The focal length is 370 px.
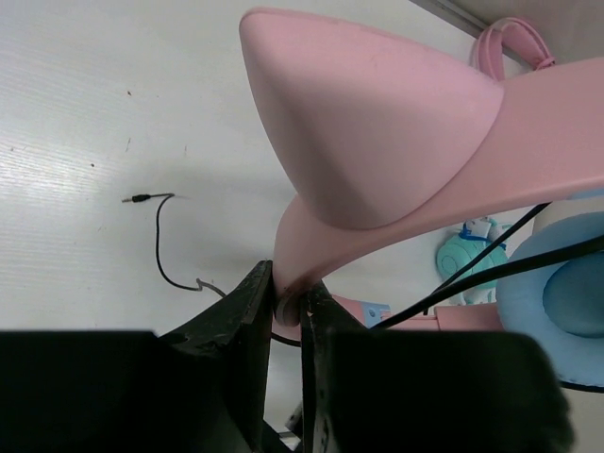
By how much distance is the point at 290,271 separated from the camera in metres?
0.11

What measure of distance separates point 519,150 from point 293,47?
5.1 cm

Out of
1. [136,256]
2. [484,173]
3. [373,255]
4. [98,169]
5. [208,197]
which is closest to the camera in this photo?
[484,173]

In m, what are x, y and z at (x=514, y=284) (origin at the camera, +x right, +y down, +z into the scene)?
(0.103, 0.026, 0.178)

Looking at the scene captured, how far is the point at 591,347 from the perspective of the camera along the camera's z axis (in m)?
0.16

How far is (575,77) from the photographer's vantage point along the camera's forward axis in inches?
3.02

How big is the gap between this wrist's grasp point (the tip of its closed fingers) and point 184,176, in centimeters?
34.6

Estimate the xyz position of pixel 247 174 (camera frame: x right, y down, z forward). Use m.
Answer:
(-0.072, -0.074, 0.492)

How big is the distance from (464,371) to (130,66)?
481 millimetres

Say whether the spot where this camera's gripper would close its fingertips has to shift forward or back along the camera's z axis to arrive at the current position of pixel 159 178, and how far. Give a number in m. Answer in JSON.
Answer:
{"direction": "forward", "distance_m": 0.293}

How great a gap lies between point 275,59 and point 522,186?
57mm

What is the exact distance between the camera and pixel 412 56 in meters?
0.08

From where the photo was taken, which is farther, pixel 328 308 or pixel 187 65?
pixel 187 65

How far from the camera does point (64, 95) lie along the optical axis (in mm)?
392

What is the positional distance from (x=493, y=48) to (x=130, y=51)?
0.57 m

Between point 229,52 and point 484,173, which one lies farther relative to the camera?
point 229,52

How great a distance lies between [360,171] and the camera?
83mm

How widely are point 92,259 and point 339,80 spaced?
1.406ft

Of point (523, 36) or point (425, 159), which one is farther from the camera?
point (523, 36)

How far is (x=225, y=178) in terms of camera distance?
1.571ft

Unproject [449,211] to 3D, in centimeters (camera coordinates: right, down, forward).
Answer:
(3.3, -0.4, 8.2)

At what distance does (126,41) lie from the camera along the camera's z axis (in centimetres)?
41.4

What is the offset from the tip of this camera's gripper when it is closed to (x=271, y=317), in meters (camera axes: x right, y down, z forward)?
(-0.005, 0.015, -0.015)

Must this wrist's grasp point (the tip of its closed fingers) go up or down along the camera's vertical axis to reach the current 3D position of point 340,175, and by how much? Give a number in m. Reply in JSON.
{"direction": "up", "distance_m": 0.029}

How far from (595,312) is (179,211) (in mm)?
412

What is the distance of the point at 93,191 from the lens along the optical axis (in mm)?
413

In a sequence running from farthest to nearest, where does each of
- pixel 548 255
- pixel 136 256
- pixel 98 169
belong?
pixel 136 256 > pixel 98 169 > pixel 548 255
